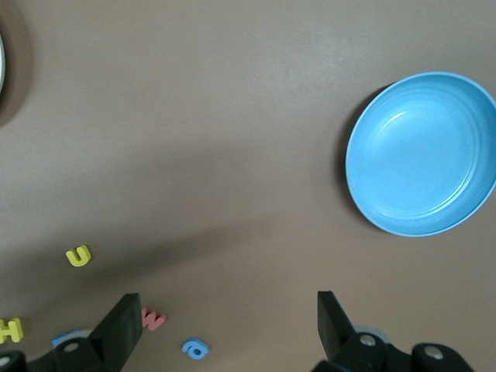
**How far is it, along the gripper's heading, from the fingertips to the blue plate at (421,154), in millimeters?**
218 millimeters

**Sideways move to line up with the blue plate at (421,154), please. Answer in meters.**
right 0.228 meters

